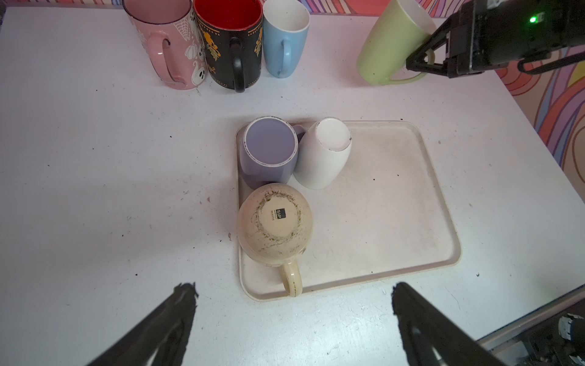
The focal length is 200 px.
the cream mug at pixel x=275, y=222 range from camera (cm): 24
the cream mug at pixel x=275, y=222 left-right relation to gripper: left
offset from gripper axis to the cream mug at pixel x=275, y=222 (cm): left 2, then down 6
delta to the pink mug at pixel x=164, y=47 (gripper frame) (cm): left 18, then up 11, then forward 28
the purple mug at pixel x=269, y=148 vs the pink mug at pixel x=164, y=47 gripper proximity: purple mug
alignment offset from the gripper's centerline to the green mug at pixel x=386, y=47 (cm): right 14, then up 12
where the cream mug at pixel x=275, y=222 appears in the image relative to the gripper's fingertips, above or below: above
